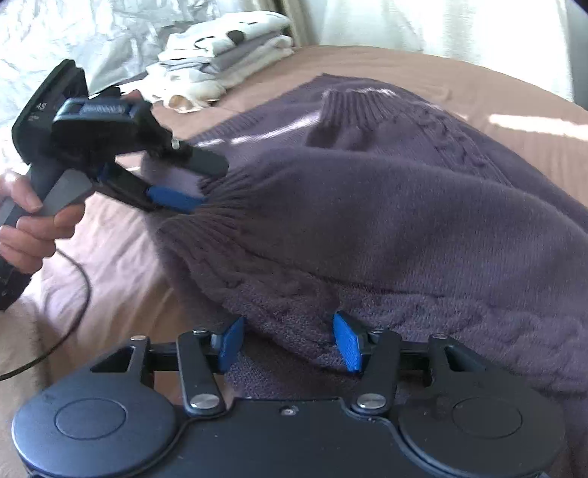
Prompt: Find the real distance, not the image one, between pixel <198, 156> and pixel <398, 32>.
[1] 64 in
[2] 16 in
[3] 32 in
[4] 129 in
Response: [3]

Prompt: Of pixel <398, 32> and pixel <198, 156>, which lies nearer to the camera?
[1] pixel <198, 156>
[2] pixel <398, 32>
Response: [1]

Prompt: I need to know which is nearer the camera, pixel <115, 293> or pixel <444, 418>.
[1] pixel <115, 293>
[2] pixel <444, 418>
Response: [2]

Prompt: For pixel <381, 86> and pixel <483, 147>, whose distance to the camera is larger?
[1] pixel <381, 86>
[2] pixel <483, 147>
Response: [1]

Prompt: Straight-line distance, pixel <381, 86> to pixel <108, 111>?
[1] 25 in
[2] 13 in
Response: [2]

